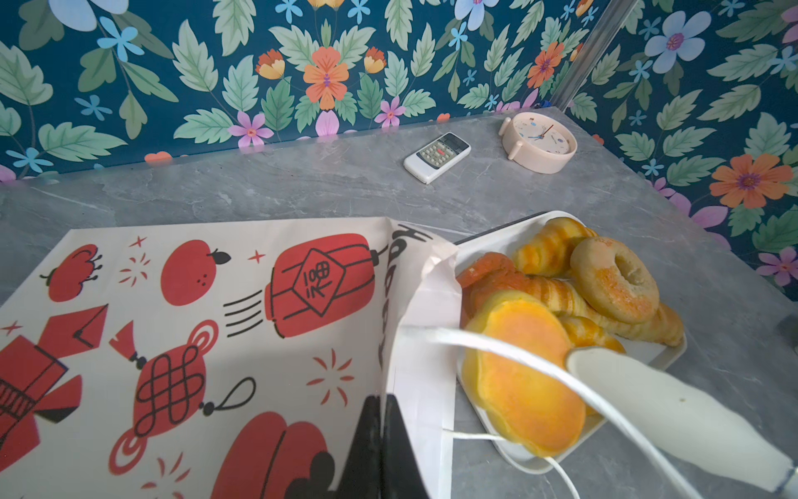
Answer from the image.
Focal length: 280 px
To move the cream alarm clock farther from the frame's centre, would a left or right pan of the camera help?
Left.

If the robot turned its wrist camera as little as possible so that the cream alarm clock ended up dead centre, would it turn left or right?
Right.

